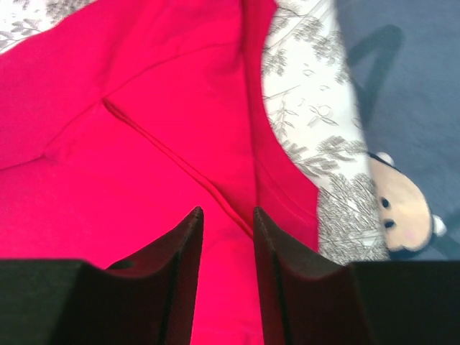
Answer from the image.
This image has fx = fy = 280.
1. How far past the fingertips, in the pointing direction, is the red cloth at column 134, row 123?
4.4 inches.
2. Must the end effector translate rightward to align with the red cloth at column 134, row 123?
No.
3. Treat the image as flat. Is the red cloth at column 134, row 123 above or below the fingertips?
Above.
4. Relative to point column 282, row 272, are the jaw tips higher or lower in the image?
Higher.
